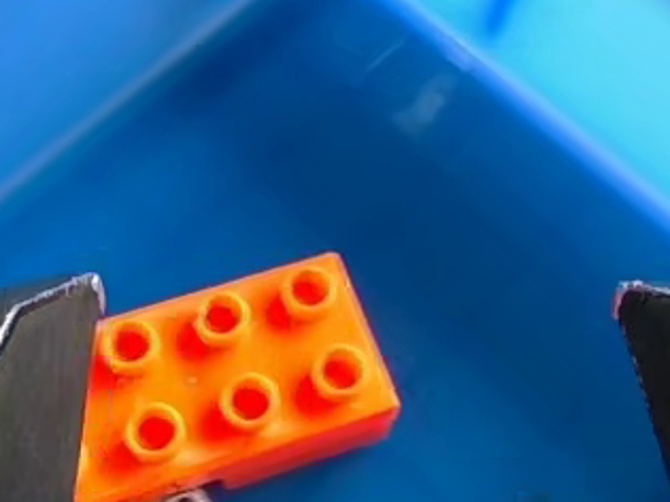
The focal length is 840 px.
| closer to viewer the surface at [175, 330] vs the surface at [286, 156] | the surface at [175, 330] |
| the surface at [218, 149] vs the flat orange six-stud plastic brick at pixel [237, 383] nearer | the flat orange six-stud plastic brick at pixel [237, 383] |
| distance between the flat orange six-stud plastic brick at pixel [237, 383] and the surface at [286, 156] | 63 mm |
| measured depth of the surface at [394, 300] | 164 mm |
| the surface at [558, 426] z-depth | 154 mm |
